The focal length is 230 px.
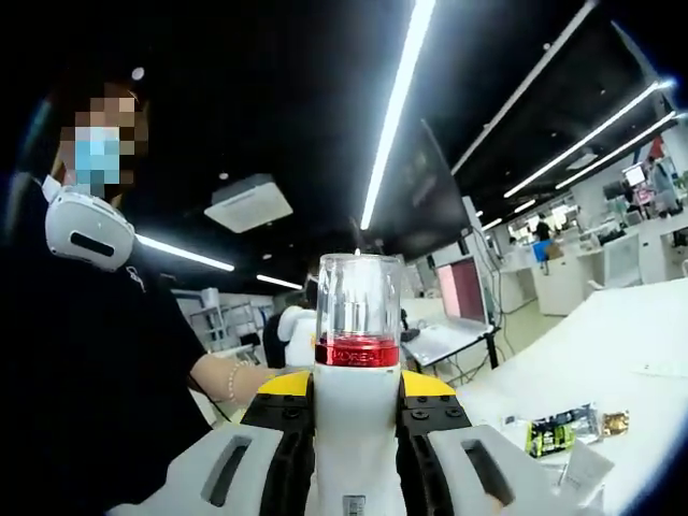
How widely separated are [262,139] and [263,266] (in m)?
4.297

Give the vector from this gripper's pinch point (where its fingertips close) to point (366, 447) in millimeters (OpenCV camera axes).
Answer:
(-8, 22, -52)

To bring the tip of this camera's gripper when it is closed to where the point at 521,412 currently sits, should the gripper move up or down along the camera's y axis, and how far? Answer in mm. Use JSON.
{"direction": "down", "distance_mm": 260}

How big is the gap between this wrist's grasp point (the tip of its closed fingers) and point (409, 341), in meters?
0.799

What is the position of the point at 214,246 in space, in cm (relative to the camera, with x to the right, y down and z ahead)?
(-284.9, -42.8, 385.2)

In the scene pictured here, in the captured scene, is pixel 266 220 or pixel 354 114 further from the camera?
pixel 266 220

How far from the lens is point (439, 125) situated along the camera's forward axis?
7.999 ft

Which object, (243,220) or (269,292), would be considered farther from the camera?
(269,292)

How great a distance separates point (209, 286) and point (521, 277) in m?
7.680

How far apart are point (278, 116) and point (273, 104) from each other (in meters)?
0.164

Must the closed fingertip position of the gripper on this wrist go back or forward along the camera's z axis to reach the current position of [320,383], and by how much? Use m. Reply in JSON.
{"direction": "back", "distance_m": 0.044}

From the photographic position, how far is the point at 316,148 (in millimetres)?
2406

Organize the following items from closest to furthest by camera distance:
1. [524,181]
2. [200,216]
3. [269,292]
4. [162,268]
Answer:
[200,216], [162,268], [524,181], [269,292]

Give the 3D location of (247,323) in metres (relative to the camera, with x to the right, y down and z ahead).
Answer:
(-2.950, 1.471, 5.457)

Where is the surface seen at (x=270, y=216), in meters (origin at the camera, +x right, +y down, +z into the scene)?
(-1.258, -0.743, 3.038)

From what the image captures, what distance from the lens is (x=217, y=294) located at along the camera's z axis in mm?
5014

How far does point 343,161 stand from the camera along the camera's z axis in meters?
2.792

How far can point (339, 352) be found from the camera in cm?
8.3

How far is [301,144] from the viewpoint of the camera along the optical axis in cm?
225.5

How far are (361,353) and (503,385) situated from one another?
2.052 ft

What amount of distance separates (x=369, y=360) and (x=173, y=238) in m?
4.319

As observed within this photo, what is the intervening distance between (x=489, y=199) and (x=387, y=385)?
20.580 ft

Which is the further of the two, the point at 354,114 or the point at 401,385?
the point at 354,114

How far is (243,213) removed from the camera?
8.782 feet

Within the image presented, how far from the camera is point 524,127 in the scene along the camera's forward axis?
7.693 feet

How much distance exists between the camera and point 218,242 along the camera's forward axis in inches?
147.78

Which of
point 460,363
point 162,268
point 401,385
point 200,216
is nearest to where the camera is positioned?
point 401,385
